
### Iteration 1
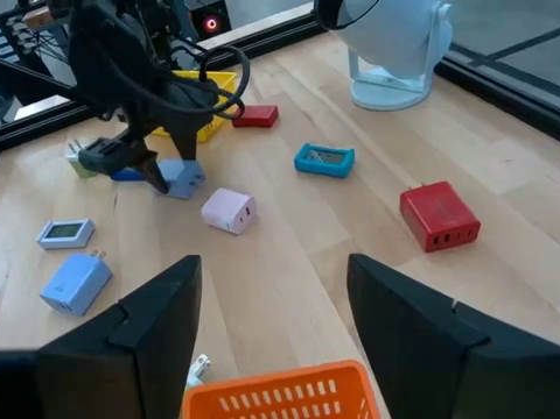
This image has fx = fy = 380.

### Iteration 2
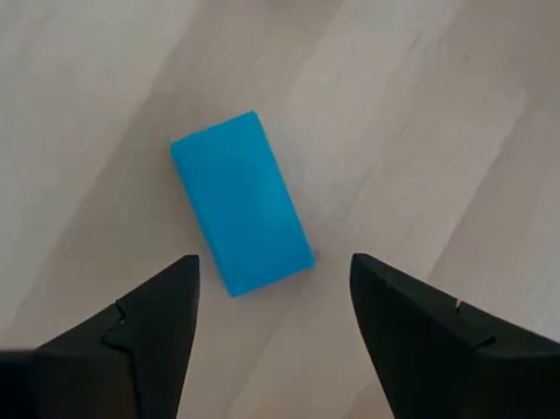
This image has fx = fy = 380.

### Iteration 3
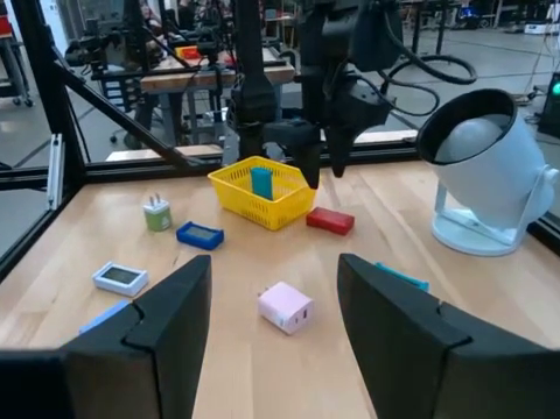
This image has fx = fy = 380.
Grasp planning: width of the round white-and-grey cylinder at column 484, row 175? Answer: 0.156 m
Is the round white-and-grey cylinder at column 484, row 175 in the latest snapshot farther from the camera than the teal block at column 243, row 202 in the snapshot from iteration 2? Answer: yep
